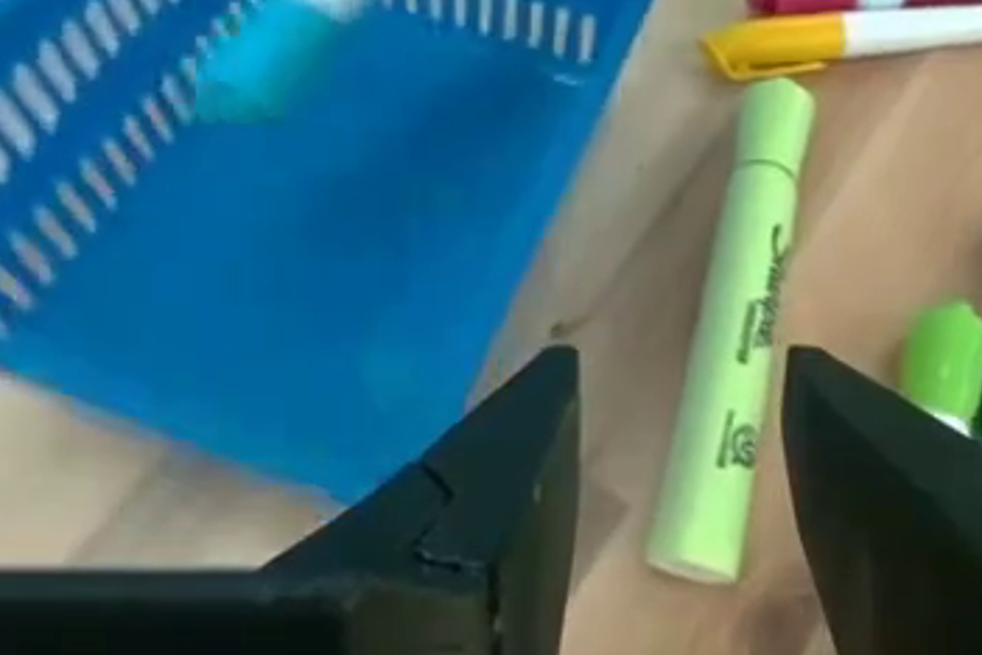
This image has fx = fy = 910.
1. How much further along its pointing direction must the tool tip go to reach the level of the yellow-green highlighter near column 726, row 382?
The fingertips would come level with the yellow-green highlighter near column 726, row 382 after a forward move of 6.8 centimeters.
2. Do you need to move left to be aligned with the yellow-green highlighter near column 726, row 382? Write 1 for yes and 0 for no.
0
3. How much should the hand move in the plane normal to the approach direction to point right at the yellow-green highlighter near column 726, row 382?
To center the yellow-green highlighter near column 726, row 382 on the tool axis, the gripper moves 1.4 centimeters to the right and 3.6 centimeters down.
